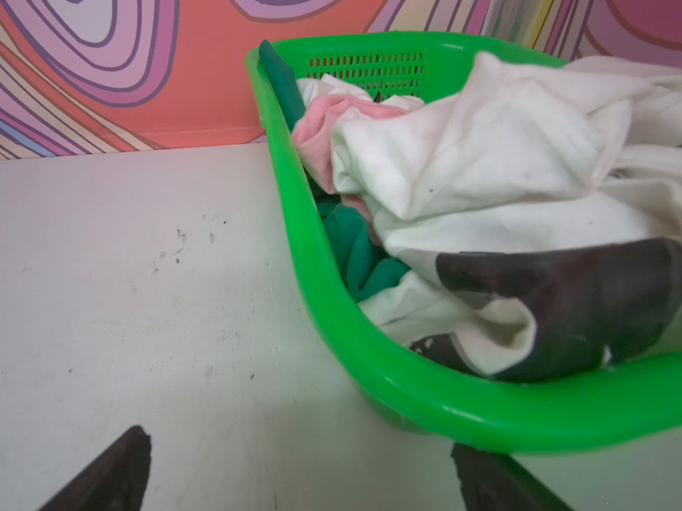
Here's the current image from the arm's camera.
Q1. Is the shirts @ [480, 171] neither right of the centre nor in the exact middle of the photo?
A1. no

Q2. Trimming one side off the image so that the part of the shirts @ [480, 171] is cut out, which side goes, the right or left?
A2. right

